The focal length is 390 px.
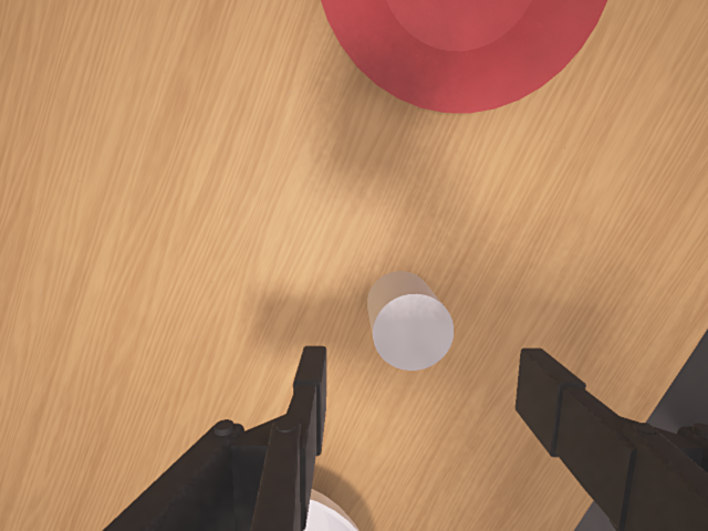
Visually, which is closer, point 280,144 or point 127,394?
point 280,144

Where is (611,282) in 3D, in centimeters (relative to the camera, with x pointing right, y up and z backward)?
(15.4, -1.0, -23.4)

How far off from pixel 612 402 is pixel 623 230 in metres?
0.111

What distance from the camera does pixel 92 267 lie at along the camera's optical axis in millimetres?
225

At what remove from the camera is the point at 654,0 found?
0.203 metres

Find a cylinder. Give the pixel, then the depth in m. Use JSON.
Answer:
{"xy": [408, 322], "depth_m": 0.185}

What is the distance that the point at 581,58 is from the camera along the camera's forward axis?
0.682 feet

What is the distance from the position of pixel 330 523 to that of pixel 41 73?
312mm

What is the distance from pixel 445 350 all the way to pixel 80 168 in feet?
0.709

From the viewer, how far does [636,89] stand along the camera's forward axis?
21.2cm

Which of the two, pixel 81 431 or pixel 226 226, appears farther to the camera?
pixel 81 431

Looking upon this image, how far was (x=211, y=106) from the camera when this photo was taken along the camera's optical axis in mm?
208

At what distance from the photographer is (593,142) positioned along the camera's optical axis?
217mm

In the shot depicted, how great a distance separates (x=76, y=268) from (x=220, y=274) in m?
0.082

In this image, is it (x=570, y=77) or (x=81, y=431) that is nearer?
(x=570, y=77)

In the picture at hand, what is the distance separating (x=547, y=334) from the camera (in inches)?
9.45

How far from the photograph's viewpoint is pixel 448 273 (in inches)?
9.08

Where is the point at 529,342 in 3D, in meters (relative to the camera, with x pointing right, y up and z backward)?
(0.108, -0.047, -0.241)
